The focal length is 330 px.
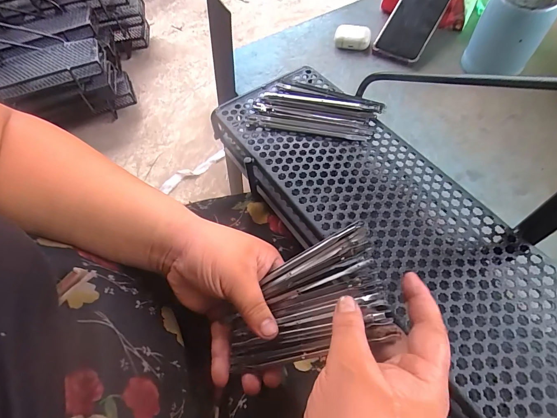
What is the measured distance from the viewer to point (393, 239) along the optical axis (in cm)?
29.2

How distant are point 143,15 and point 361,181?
4.093 ft

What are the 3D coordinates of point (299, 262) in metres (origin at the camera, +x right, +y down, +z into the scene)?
(0.017, 0.044, 0.265)

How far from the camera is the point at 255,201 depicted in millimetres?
404

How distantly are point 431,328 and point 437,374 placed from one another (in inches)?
1.06

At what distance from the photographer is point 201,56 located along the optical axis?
4.061 feet

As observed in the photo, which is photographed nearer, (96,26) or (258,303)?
(258,303)

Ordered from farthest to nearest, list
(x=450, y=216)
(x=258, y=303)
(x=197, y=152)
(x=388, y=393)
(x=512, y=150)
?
(x=197, y=152), (x=512, y=150), (x=450, y=216), (x=258, y=303), (x=388, y=393)

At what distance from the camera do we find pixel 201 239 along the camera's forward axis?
26.9 cm

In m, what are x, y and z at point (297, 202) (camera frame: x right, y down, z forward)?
(0.019, -0.006, 0.320)

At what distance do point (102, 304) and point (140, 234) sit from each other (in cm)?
6.1

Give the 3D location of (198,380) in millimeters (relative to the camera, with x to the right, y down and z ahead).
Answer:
(-73, 158, 301)

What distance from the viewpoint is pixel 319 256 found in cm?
26.0

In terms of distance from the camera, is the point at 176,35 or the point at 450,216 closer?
the point at 450,216

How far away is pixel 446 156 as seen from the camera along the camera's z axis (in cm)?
44.2

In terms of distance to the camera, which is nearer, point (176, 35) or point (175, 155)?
point (175, 155)

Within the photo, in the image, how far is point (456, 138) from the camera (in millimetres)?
455

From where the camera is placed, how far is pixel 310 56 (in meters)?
0.550

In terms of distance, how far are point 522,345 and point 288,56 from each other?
1.630ft

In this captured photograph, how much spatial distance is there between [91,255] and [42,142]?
11.0 centimetres

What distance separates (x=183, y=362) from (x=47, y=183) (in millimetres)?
187

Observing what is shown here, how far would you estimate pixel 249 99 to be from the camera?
394mm

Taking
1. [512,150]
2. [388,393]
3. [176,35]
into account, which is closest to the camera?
[388,393]
